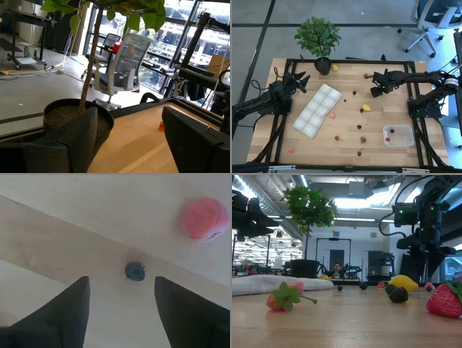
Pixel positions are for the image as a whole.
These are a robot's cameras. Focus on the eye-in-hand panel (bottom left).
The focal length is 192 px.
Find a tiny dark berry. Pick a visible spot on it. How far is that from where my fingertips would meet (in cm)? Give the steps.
Where the fingertips would meet: pixel (127, 287), depth ≈ 10.9 cm
Tiny dark berry: pixel (135, 271), depth ≈ 15.1 cm
Forward = object depth - fingertip depth = 15.1 - 10.9 = 4.2 cm
Right of the fingertips ≈ 1.0 cm
Down from the fingertips ≈ -0.6 cm
Straight-line distance = √(forward² + right² + down²) = √(4.2² + 1.0² + (-0.6)²) = 4.4 cm
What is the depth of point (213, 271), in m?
0.151
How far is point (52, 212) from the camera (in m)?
0.147
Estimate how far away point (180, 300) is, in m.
0.077
